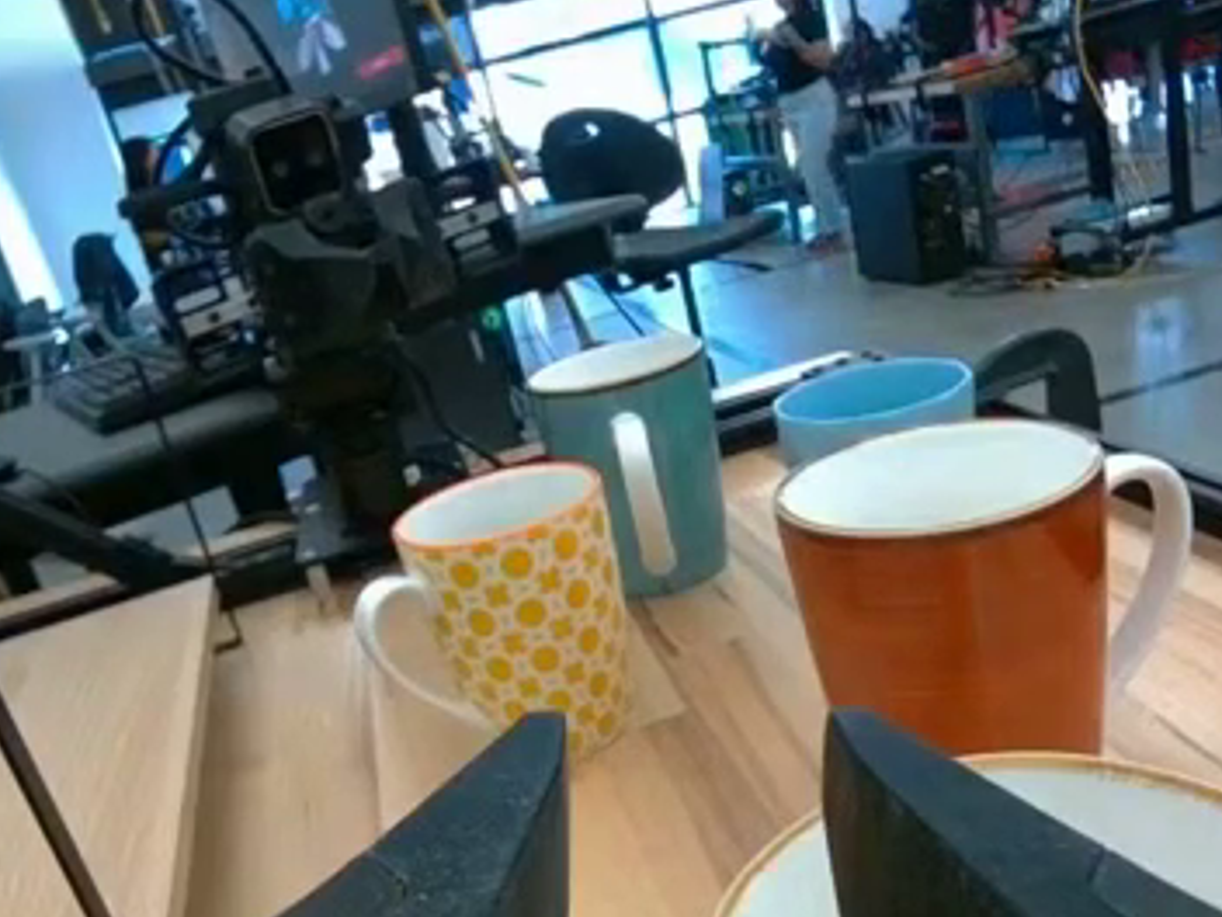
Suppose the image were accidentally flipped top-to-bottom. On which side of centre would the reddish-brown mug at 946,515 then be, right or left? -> Right.
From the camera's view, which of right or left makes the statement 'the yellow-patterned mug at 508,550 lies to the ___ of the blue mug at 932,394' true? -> Left.
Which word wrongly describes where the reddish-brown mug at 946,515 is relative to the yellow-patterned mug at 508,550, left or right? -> Left.
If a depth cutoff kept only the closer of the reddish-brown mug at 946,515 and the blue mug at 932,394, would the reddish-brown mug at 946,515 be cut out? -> No.
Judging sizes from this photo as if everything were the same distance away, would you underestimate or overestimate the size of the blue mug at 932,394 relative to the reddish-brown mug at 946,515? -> Underestimate.
